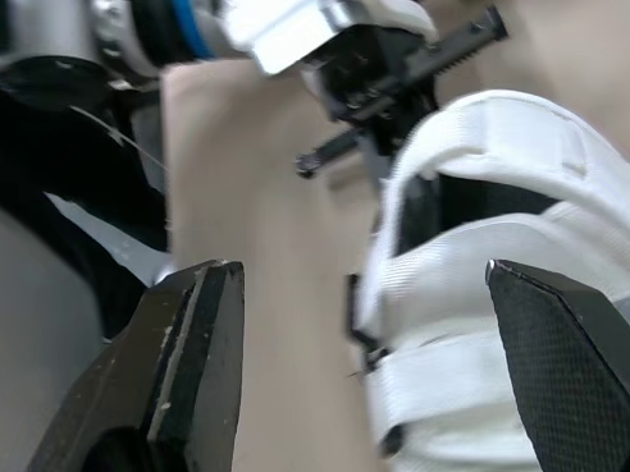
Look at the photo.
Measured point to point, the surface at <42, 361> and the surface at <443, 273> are 23.6cm apart.
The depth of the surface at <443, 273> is 13.5cm.
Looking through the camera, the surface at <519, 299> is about 9.0cm away.
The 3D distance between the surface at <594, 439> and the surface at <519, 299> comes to 2.9cm.
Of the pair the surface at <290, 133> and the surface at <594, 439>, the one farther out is the surface at <290, 133>.
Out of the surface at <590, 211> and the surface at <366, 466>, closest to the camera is the surface at <590, 211>.
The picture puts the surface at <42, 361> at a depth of 27.2cm.
